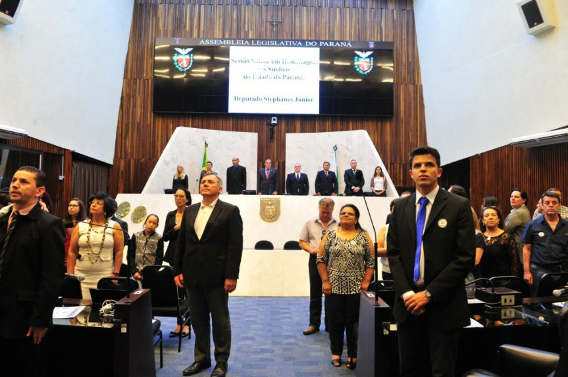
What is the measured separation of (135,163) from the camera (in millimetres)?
12164

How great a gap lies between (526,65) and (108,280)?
8.02 metres

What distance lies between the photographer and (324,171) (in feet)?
33.2

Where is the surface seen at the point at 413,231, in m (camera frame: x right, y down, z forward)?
(0.62, 0.21, 2.13)

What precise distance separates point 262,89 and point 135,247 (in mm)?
8442

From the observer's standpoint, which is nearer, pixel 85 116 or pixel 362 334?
pixel 362 334

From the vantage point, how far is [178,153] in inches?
444

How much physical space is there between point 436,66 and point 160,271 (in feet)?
32.7

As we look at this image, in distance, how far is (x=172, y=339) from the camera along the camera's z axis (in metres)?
4.21

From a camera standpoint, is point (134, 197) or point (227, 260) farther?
point (134, 197)

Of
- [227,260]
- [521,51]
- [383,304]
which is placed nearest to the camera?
[383,304]

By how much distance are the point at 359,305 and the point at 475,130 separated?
7.91 meters

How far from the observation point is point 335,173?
11.6m

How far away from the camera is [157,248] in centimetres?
430

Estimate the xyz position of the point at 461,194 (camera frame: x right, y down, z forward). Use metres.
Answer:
(1.75, 0.06, 4.38)

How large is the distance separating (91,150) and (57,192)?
1.48m

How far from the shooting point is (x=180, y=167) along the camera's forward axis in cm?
1017

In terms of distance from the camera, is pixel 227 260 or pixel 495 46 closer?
pixel 227 260

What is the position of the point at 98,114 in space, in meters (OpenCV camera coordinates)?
(-4.62, -1.84, 11.02)

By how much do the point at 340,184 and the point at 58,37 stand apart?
732cm

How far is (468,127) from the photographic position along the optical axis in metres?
10.2

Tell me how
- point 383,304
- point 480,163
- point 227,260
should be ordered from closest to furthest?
point 383,304 < point 227,260 < point 480,163

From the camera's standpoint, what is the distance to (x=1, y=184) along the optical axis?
7.48 meters
